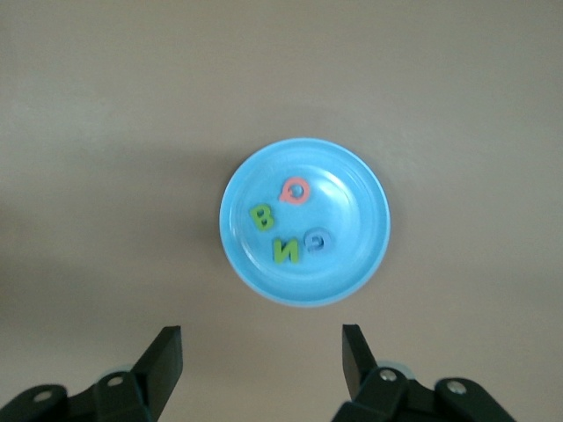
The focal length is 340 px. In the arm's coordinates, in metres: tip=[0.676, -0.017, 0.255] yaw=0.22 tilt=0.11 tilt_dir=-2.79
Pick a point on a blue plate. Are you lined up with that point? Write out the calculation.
Blue plate: pixel (305, 220)
Spot straight below the gripper: (295, 233)
Gap right in the image: about 0.012 m
Gap up in the image: about 0.017 m
Image right, in the arm's axes = (cos(yaw), sin(yaw)) = (cos(0.22), sin(0.22)) = (0.976, 0.218)
Image up, in the arm's axes = (-sin(yaw), cos(yaw)) = (-0.218, 0.976)
Move = gap right * image right + gap up * image up = 0.012 * (0.976, 0.218) + 0.017 * (-0.218, 0.976) = (0.008, 0.019) m
Target = tip + move = (0.676, -0.017) + (0.008, 0.019) = (0.684, 0.002) m
Length of the move = sqrt(0.008^2 + 0.019^2) = 0.021 m
Lined up (within 0.02 m)? 0.021 >= 0.02, so no
